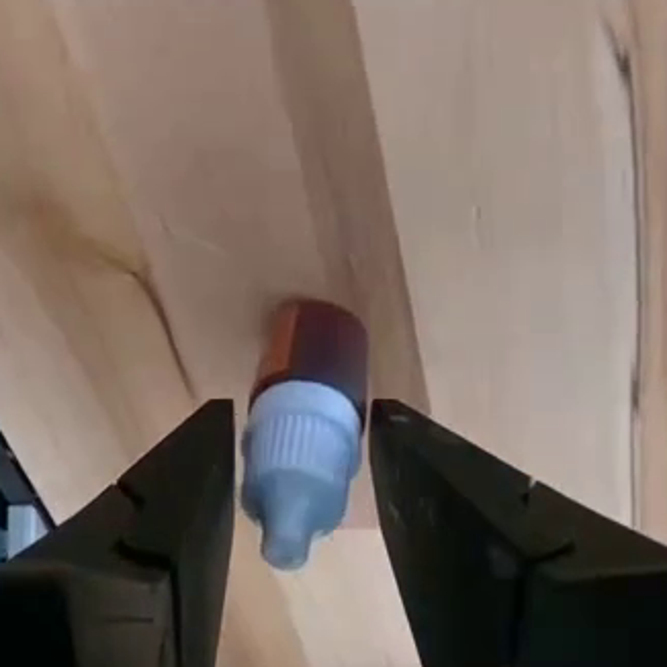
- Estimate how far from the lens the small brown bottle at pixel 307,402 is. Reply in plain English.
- The scene depth at the small brown bottle at pixel 307,402 is 4 in.
